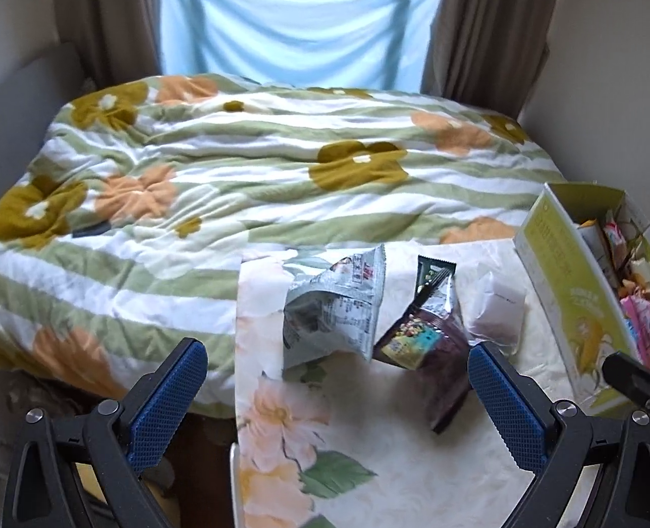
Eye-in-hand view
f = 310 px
[INFO] viewer distance to the green-striped floral duvet at (249, 181) (centimeters): 72
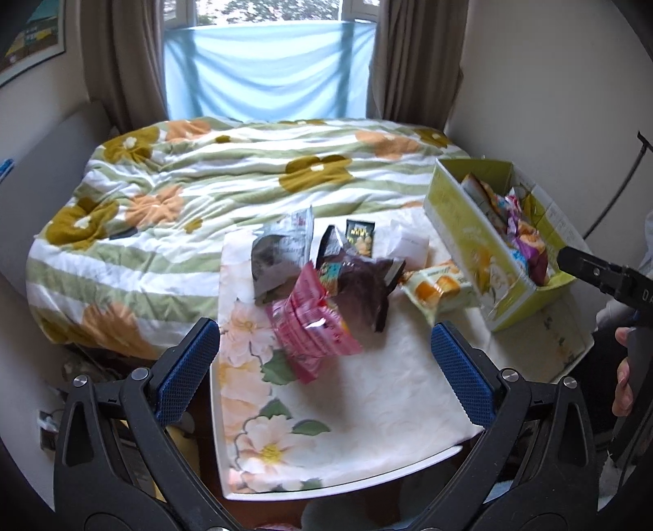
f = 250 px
[INFO] viewer distance to the orange-and-white bag at (439, 288) (centimeters): 31
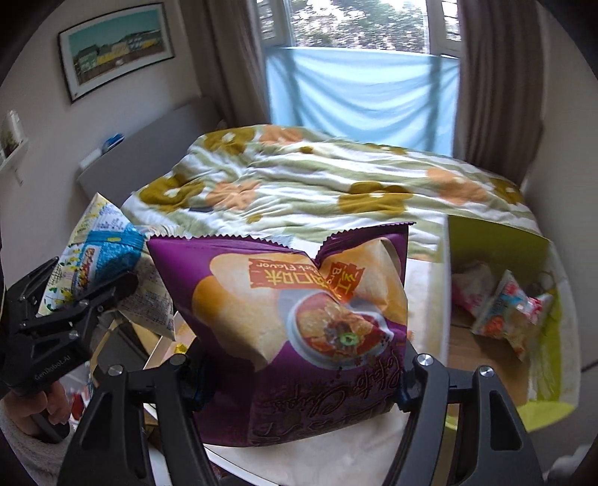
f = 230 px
[INFO] viewer distance to pixel (469, 377) (centimeters): 6
